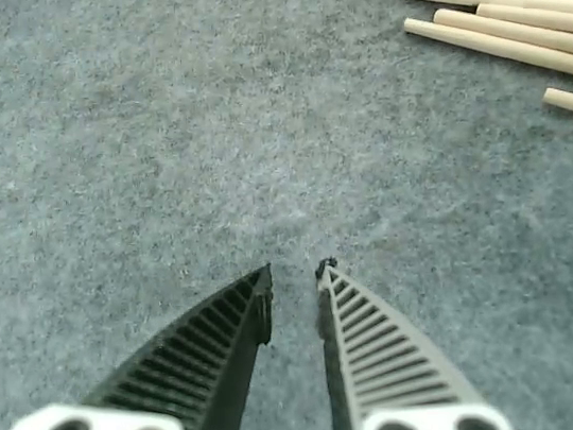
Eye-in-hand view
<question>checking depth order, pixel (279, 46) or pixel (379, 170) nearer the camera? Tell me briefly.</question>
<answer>Pixel (379, 170) sits closer.</answer>
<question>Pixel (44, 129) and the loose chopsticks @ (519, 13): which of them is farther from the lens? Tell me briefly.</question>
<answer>I think pixel (44, 129).</answer>
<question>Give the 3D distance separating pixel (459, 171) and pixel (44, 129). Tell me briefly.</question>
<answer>183 millimeters</answer>
